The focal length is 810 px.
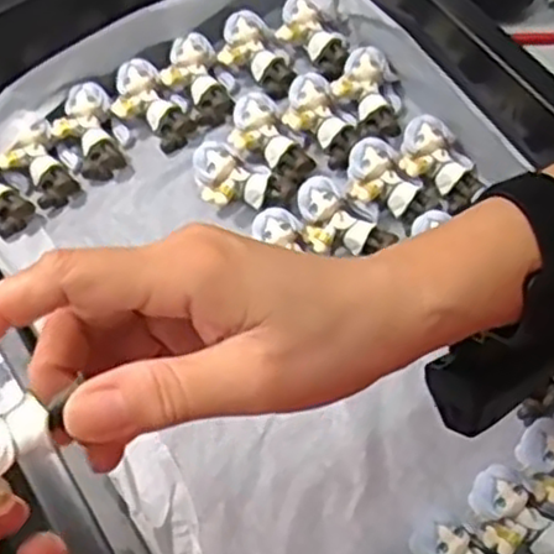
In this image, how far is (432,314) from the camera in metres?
0.27

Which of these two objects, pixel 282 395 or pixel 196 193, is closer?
pixel 282 395

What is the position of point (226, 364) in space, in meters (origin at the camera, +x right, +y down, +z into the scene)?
(-0.015, 0.026, 0.247)

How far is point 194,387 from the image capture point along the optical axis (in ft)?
0.80

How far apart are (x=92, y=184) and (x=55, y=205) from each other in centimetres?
2.5

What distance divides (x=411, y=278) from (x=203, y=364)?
0.08m

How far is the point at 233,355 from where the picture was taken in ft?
0.81

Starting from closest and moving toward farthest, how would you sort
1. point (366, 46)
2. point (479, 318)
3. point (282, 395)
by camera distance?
point (282, 395) < point (479, 318) < point (366, 46)

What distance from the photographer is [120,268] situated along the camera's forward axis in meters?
0.25

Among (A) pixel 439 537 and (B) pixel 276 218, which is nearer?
(A) pixel 439 537

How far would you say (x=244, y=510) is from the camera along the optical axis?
0.40 m

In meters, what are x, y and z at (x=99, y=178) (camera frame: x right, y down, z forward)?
(-0.106, -0.059, 0.515)

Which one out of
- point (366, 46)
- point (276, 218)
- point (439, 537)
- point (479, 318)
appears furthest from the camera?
point (366, 46)

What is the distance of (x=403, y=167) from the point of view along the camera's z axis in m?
0.48

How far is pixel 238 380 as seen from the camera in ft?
0.80

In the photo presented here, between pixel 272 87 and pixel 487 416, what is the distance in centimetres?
29.0

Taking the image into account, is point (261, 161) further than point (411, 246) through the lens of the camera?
Yes

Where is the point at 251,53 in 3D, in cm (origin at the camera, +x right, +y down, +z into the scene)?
(-1.5, -14.1, 53.4)

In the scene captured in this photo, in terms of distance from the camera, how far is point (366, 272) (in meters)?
0.28

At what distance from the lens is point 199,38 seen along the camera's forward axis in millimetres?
532

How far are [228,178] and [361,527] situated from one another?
216 millimetres

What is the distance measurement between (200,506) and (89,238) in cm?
17.9

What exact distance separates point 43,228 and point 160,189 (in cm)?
7.2
